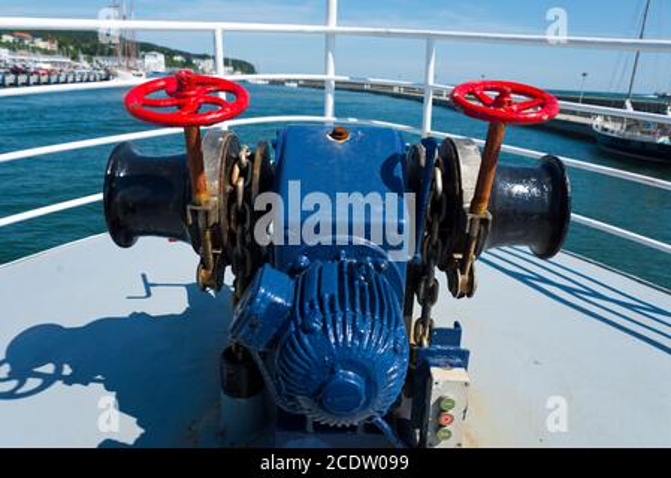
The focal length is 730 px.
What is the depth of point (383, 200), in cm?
188.2
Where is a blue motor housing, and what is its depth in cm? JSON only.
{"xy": [334, 284], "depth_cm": 174.6}
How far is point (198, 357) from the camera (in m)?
2.50
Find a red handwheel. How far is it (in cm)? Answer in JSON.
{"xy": [187, 100], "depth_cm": 176.8}
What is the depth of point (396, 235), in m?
1.86
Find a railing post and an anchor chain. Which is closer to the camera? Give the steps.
Railing post: pixel (429, 85), depth ≈ 345.7 cm
Anchor chain: pixel (431, 257), depth ≈ 204.8 cm
Depths: 204.8 < 345.7
Closer: anchor chain
